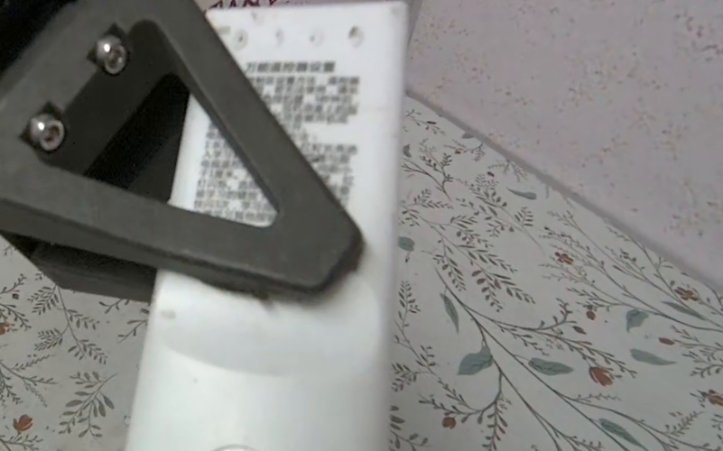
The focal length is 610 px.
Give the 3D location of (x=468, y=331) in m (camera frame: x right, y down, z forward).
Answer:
(0.072, 0.076, 0.512)

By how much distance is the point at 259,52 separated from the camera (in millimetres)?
141

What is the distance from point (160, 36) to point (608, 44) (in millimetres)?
636

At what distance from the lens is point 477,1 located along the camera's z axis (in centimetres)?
77.5

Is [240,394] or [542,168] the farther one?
[542,168]

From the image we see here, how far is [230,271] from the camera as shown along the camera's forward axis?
11.3cm

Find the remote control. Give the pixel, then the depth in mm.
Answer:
(261, 415), 109 mm

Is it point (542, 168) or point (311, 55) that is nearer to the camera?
point (311, 55)

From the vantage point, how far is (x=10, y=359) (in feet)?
1.22

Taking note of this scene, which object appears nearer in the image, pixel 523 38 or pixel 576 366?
pixel 576 366

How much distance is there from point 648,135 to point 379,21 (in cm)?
59.8

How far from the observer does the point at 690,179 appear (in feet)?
2.20

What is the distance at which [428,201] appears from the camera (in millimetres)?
640

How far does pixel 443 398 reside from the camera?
455 millimetres

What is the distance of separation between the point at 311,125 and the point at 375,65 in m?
0.02

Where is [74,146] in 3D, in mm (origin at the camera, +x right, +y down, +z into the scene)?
(-61, -16, 120)

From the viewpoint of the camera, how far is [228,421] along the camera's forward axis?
108mm

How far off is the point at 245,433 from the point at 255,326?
0.061ft
